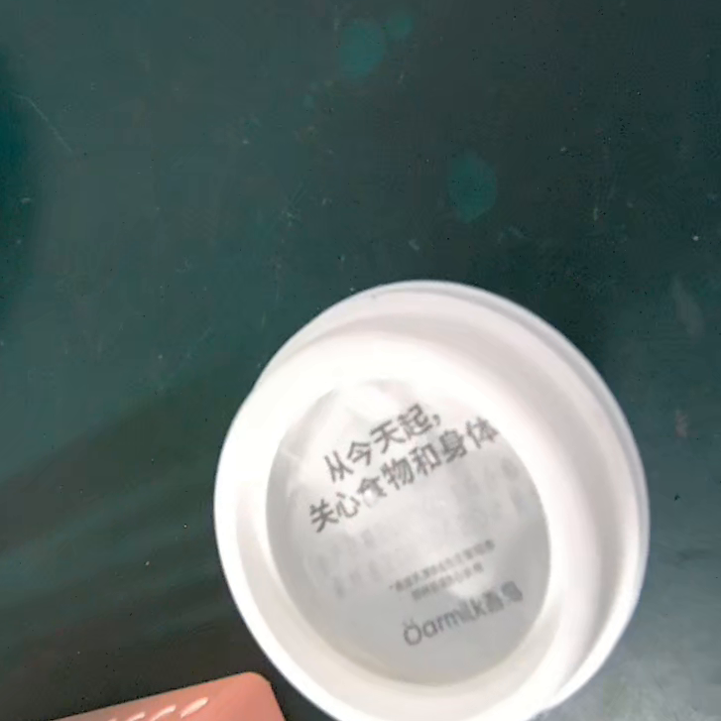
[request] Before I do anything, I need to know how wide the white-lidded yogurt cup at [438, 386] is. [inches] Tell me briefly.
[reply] Probably around 2.7 inches.
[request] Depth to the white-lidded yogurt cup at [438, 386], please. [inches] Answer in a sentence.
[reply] That's 3.7 inches.
